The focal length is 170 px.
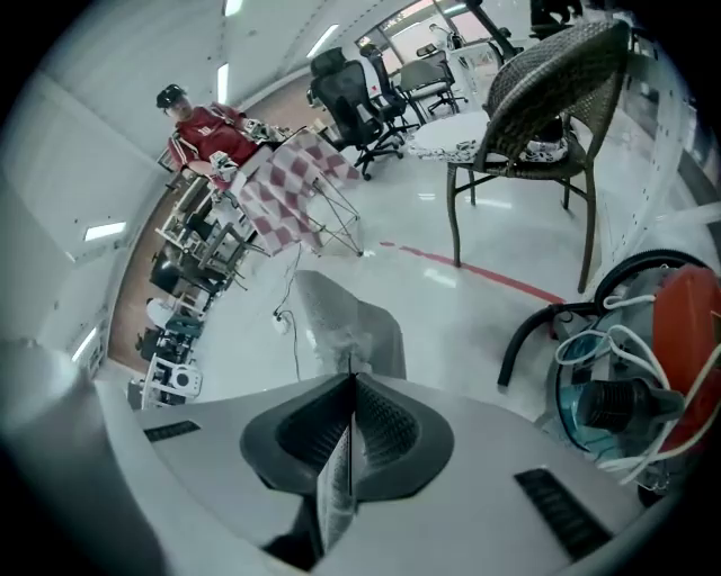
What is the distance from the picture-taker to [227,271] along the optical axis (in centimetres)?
190.6

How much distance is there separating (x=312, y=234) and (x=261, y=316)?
94.5 centimetres

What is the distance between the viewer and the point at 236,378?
44.91 inches

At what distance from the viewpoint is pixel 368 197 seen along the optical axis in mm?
1264

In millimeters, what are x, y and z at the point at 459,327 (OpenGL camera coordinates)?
(326, -122, -500)

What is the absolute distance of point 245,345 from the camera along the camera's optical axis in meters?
1.28

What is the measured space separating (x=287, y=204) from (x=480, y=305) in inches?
32.04

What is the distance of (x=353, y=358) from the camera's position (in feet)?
0.38

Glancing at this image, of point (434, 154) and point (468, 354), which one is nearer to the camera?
point (434, 154)

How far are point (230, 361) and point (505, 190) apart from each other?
2.35m

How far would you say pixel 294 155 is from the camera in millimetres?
540

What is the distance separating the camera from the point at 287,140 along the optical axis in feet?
1.67

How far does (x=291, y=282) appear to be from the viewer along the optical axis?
4.223 ft

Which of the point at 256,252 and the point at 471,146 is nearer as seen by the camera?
the point at 471,146

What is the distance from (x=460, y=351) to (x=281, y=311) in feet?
3.67

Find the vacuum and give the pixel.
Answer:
[642,388]

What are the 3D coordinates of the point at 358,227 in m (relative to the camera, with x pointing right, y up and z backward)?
(0.002, 0.426, -1.119)

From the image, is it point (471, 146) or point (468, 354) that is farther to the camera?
point (468, 354)
